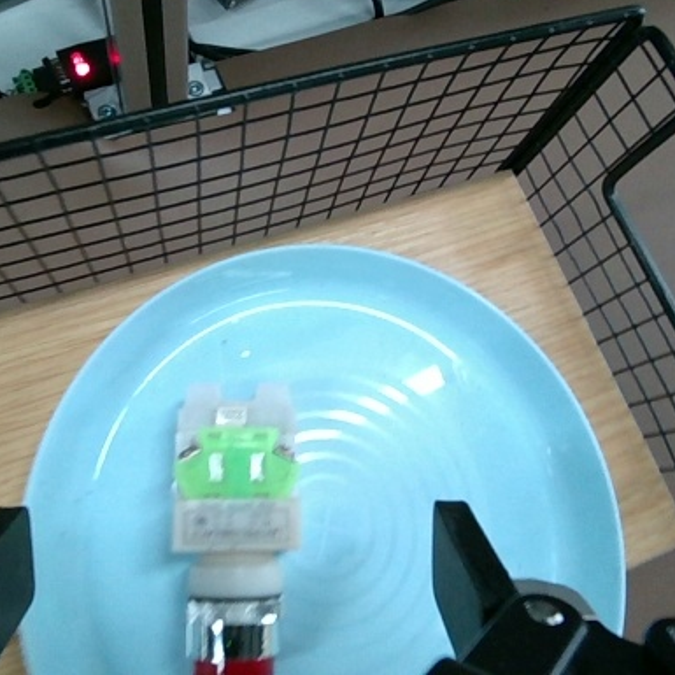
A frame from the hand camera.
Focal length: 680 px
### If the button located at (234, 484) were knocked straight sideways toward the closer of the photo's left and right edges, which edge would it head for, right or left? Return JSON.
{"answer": "left"}

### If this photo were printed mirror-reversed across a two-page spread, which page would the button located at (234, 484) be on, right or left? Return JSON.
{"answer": "right"}

